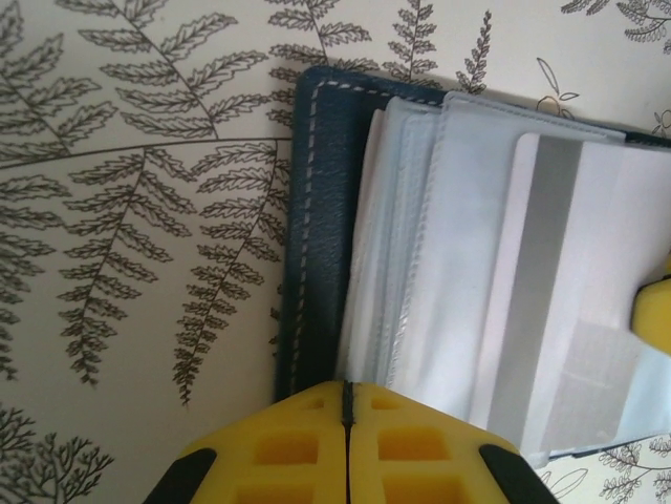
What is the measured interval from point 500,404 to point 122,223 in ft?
0.33

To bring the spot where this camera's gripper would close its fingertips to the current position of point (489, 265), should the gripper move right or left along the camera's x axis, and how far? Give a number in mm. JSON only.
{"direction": "right", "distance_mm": 34}

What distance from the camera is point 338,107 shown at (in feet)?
0.27

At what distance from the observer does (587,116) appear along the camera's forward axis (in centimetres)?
11.5

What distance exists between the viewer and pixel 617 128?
0.12m

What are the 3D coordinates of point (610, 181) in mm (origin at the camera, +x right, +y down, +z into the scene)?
(68, -18, 102)

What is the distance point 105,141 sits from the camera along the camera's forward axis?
71 mm

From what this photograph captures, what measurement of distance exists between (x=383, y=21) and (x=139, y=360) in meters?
0.09

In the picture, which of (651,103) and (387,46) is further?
(651,103)

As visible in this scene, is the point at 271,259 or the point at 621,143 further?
the point at 621,143

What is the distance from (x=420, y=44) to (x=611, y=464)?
6.45 inches

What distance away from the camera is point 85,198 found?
0.233ft

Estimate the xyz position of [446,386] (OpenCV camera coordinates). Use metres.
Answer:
(0.026, 0.033, 0.100)

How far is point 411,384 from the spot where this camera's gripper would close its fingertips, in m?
0.02

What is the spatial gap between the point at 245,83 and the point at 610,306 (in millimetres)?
110

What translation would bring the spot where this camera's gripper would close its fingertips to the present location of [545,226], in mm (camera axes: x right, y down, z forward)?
(49, -41, 5)

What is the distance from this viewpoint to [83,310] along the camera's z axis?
0.07 metres

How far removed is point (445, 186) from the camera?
88 millimetres

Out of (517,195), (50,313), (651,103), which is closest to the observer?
(50,313)

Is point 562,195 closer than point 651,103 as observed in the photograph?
Yes

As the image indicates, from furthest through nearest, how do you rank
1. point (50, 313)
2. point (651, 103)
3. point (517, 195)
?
1. point (651, 103)
2. point (517, 195)
3. point (50, 313)

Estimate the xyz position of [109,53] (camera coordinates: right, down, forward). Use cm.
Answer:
(-3.9, -3.4, 6.9)

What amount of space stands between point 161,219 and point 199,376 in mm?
33

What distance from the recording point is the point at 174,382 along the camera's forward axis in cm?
8.3

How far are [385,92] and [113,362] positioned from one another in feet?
0.25

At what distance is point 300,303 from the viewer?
0.290ft

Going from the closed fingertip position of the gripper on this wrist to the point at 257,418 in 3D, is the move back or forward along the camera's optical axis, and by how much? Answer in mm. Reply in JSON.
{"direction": "back", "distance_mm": 21}
